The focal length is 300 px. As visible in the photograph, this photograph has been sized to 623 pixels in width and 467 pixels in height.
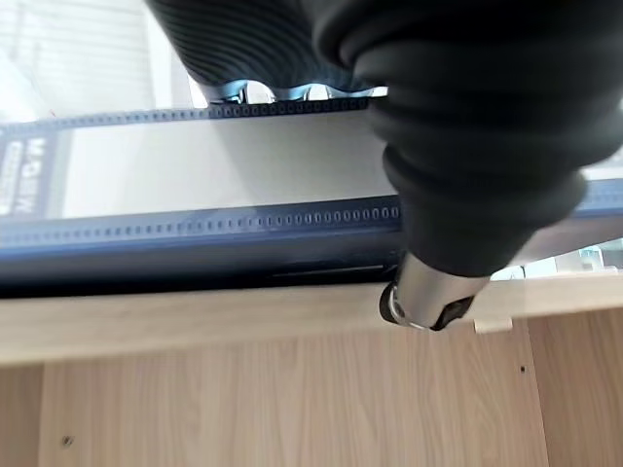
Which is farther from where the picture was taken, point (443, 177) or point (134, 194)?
point (134, 194)

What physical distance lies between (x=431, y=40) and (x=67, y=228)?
0.276ft

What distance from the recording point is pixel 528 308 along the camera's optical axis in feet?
0.449

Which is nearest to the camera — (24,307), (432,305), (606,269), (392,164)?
(392,164)

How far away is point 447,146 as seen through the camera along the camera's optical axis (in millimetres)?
49

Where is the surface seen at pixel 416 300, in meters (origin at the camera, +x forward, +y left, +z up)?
(0.085, -0.027, -0.014)

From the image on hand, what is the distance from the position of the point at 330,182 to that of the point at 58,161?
7.1cm

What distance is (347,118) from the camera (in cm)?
9.2

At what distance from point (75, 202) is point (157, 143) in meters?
0.026

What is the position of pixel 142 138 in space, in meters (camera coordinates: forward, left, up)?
(0.086, 0.049, 0.031)

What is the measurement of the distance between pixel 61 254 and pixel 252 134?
0.057 metres

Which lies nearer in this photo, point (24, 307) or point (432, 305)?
point (432, 305)

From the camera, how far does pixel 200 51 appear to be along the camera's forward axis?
0.071 m

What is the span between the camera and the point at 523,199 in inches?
1.97

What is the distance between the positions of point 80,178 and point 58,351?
2.71 inches

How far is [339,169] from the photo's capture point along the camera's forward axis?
88 millimetres

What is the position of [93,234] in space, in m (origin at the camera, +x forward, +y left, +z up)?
(0.072, 0.053, 0.004)

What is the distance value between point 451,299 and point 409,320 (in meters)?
0.021

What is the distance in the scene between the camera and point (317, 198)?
8.8 centimetres

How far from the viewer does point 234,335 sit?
4.13 inches

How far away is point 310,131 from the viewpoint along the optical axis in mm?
92

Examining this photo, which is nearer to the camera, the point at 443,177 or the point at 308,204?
the point at 443,177

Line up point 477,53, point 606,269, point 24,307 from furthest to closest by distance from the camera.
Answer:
1. point 606,269
2. point 24,307
3. point 477,53
